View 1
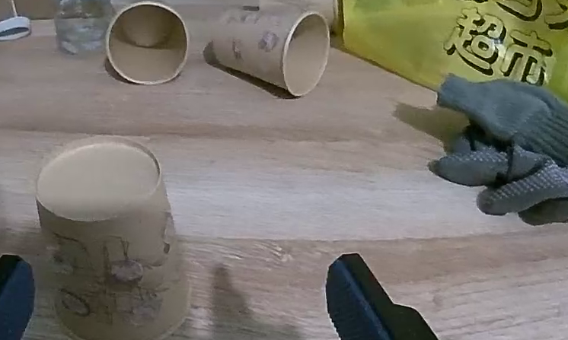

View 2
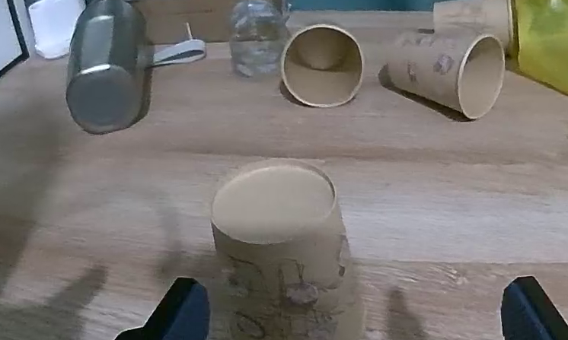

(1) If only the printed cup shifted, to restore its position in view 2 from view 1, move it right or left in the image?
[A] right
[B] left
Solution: [A]
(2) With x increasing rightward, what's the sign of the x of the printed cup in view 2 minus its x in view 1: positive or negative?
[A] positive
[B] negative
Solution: [A]
